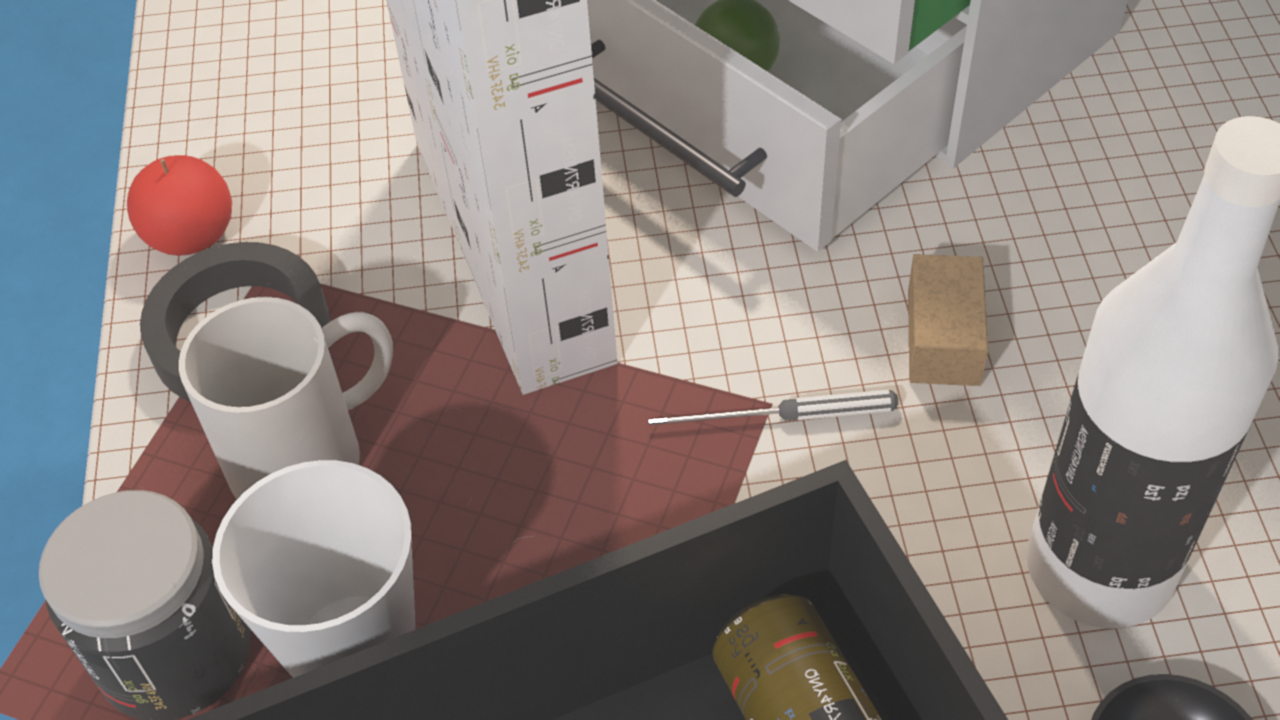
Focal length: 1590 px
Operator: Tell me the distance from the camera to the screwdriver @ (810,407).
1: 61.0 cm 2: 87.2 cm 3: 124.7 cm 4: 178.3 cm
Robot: 2
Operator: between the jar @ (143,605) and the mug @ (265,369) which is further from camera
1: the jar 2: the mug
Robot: 2
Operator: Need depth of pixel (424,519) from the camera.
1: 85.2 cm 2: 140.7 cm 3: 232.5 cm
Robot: 1
